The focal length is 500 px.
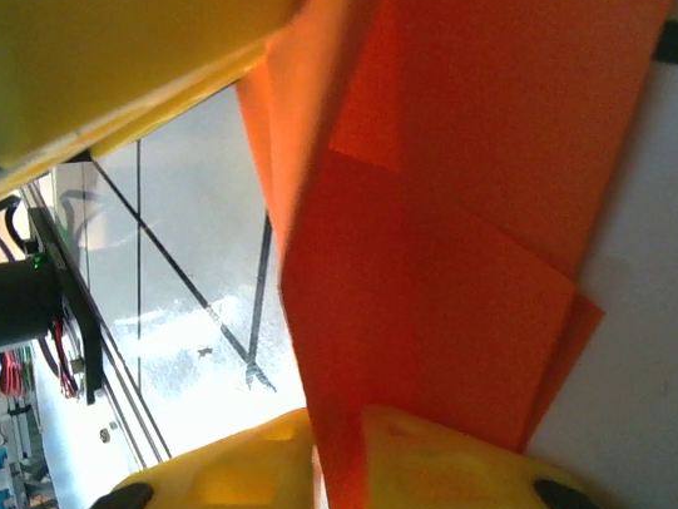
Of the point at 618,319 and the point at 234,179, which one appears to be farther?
the point at 234,179

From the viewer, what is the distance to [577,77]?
0.196ft

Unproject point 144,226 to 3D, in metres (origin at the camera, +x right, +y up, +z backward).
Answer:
(-0.081, 0.012, -0.205)

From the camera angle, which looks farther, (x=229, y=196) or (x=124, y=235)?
(x=124, y=235)

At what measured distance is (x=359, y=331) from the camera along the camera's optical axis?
0.09m

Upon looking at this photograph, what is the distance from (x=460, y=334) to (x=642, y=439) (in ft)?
0.09

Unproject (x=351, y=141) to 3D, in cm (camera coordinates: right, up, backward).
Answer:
(0.2, 1.9, -8.1)

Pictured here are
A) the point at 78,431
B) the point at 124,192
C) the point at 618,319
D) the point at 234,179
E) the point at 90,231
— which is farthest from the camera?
the point at 78,431

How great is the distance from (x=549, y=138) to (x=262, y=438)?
6.0 centimetres

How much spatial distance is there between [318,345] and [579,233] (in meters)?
0.04

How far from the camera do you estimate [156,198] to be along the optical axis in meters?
0.19

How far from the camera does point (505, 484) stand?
65mm

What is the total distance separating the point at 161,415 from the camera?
0.23 meters

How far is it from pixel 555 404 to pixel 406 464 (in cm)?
2.3

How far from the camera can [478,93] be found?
0.226ft

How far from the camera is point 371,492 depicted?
0.06 metres

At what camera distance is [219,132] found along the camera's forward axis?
0.14 metres

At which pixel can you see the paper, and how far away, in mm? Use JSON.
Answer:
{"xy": [480, 168], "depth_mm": 70}
